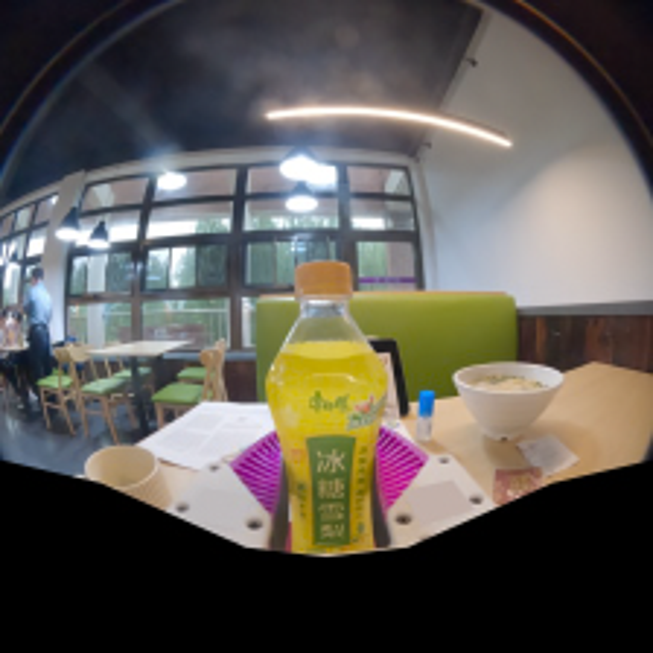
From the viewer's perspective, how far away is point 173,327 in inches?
109.18

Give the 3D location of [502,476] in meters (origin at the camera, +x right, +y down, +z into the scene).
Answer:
(0.213, 0.185, 0.208)

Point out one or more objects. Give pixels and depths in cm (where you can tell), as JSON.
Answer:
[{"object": "white bowl", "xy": [508, 397], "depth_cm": 26.0}, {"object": "white paper sheet", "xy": [211, 432], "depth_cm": 40.6}, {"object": "table", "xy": [599, 424]}, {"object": "pale paper cup", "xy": [123, 470]}, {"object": "plastic bottle", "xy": [327, 403]}]

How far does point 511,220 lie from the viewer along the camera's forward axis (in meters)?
1.208

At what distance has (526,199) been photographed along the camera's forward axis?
3.287 ft

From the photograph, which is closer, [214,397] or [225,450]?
[225,450]

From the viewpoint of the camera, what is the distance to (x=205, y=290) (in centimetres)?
283.3

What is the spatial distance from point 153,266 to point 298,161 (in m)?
2.377

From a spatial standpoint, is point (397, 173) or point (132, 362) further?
point (397, 173)

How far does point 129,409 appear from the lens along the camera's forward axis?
197.1cm

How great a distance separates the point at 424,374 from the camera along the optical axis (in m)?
1.096

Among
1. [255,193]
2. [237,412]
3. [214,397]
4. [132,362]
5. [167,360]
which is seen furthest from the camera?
[255,193]

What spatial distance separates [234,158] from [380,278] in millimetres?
2511

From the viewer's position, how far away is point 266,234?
290.5cm

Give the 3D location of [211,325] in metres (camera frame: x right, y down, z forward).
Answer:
(-1.414, -0.001, 2.864)

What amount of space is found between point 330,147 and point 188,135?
1.946 m

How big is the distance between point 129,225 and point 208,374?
274.1cm

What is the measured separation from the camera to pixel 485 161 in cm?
132.0
